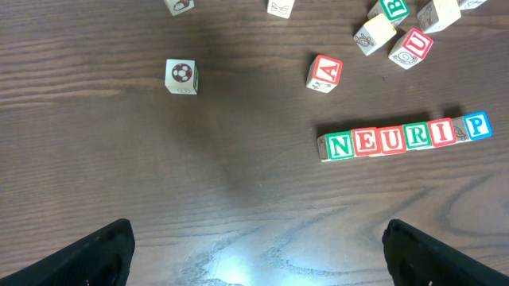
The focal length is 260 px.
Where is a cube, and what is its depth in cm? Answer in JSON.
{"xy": [375, 32], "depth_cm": 29.8}
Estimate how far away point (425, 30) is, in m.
0.332
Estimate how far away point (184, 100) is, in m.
0.306
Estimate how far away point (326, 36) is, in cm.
33.1
